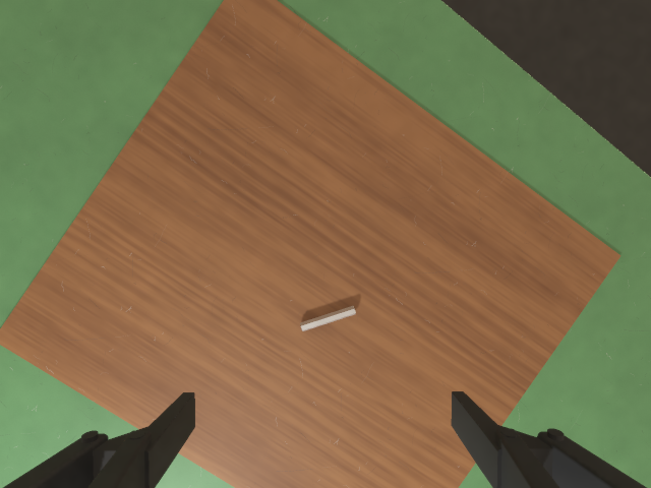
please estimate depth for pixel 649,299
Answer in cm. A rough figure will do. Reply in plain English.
Depth: 32 centimeters.
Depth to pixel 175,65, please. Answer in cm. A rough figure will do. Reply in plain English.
It's 29 centimeters away.
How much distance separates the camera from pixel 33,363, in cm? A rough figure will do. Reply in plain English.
Estimated at 29 centimeters.
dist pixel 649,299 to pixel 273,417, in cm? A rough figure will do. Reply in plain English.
They're about 35 centimeters apart.
